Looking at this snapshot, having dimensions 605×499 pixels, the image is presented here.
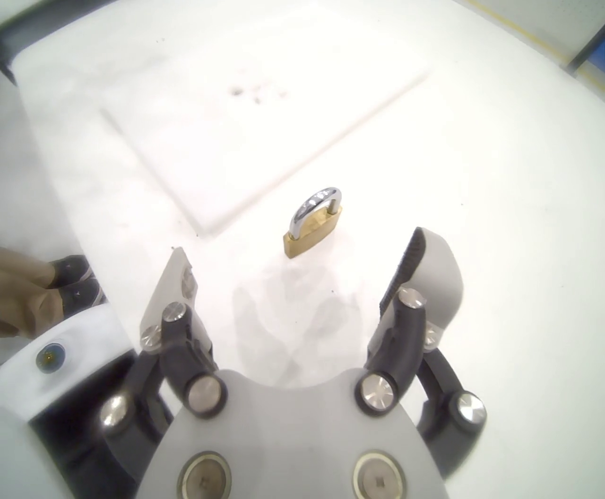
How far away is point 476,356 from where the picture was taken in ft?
0.497

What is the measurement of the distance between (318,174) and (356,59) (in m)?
0.169

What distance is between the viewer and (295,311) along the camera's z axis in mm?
158

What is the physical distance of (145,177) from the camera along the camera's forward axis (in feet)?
0.636

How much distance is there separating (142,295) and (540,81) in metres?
0.496

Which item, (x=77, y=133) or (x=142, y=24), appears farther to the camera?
(x=142, y=24)

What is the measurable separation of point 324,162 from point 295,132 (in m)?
0.043

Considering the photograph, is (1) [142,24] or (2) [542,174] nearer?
(2) [542,174]

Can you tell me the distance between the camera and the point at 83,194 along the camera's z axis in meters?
0.188

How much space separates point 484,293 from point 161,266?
0.244 metres

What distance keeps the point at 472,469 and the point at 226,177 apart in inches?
10.76

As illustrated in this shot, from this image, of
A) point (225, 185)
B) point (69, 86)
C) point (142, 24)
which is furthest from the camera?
point (142, 24)

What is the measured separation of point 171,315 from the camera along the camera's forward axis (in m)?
0.084

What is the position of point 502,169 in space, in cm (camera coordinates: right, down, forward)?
(19.1, -6.4, 20.8)

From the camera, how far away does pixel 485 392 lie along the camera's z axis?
0.470ft

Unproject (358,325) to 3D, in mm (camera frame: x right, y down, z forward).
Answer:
(40, 61, 157)

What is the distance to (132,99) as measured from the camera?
22.9cm

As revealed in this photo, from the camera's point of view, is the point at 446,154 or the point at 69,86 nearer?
the point at 446,154

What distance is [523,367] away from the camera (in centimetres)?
14.9

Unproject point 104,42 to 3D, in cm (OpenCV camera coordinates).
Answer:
(-26.1, -25.7, 27.1)

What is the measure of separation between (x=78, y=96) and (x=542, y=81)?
562 mm

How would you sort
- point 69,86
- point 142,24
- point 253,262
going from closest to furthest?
point 253,262, point 69,86, point 142,24

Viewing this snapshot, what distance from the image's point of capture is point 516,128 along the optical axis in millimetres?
229
